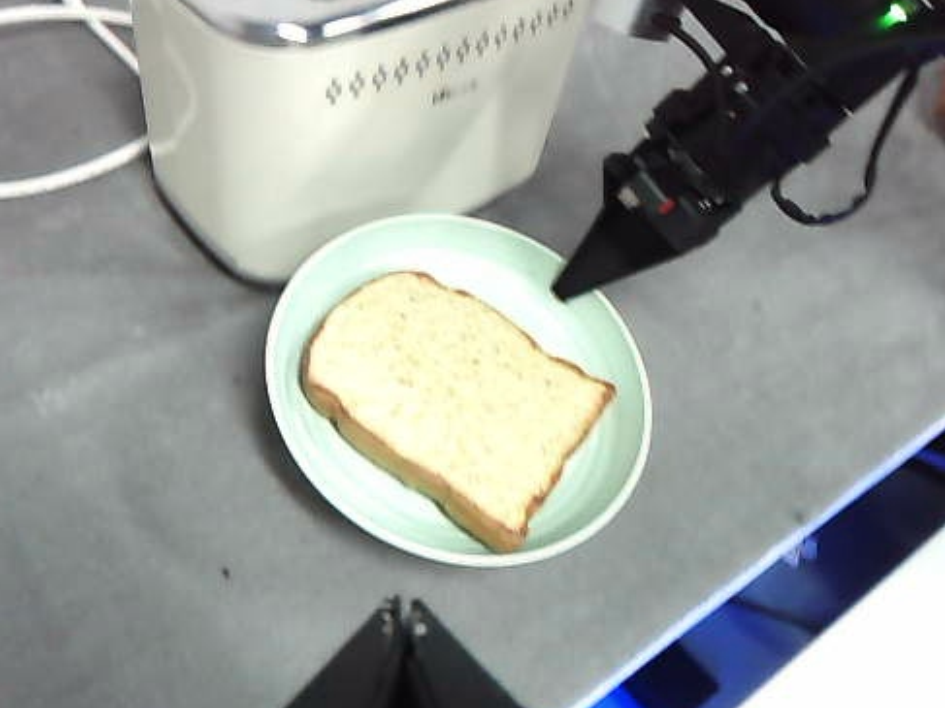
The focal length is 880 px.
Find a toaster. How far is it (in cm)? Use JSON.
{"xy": [348, 101], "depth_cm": 43.6}
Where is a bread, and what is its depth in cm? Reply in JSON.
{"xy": [451, 398], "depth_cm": 47.5}
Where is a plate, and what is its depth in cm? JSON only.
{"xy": [602, 470], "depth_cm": 47.5}
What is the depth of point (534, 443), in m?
0.470
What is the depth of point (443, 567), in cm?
45.7
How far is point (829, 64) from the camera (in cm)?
37.2
